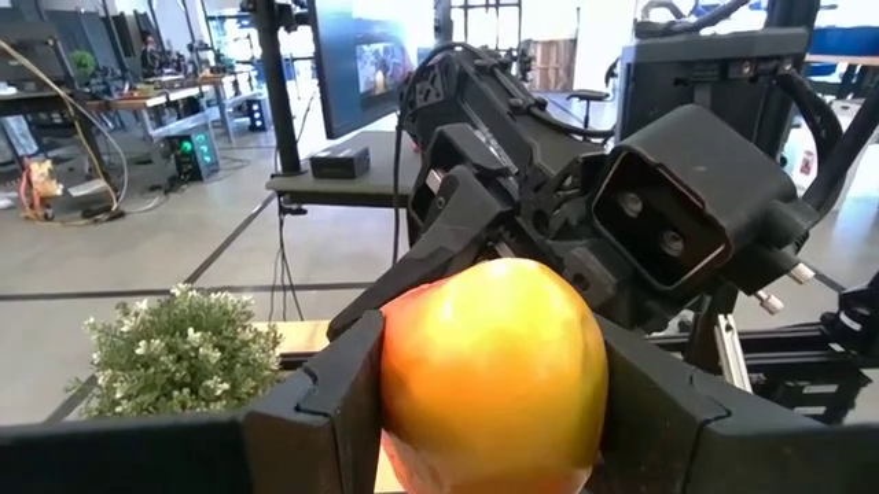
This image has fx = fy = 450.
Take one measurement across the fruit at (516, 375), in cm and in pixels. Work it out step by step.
Real size ≈ 4.4 cm
Opposite edges: (381, 375), (607, 375)
Size in the image = 607 - 381 = 226 px
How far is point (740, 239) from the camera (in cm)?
13.3
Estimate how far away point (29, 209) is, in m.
3.686
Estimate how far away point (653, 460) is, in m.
0.075
